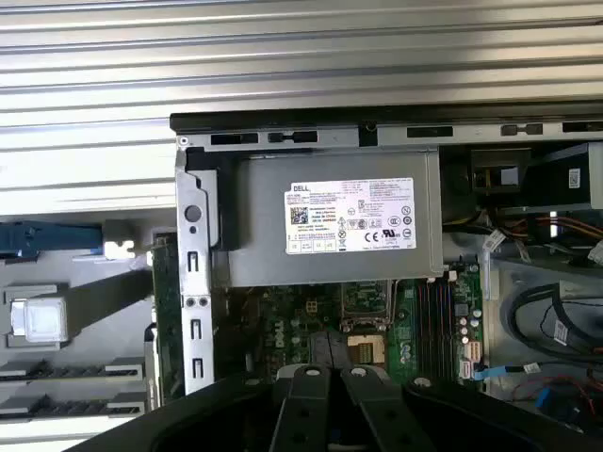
distance camera the surface at <460, 330>
1. 22.3 cm 2. 36.0 cm
-> 2. 36.0 cm
Please report the distance between the lens and the surface at <403, 177>.
1. 22.3 cm 2. 11.3 cm 3. 31.4 cm 4. 15.9 cm
-> 1. 22.3 cm
What's the range from the camera to the surface at <301, 261>?
1. 11.9 cm 2. 22.3 cm
-> 2. 22.3 cm
I'd like the distance from the camera to the surface at <332, 145>.
1. 10.8 cm 2. 21.2 cm 3. 5.4 cm
-> 2. 21.2 cm
Estimate the true distance between the surface at <149, 165> and the surface at <366, 338>.
1. 14.5 cm 2. 7.6 cm 3. 27.9 cm
-> 3. 27.9 cm
Say how far the surface at <301, 261> is from the surface at <403, 177>.
1. 7.9 cm 2. 13.7 cm
-> 1. 7.9 cm
what depth is the surface at <149, 165> at
1. 37.6 cm 2. 60.1 cm
-> 1. 37.6 cm
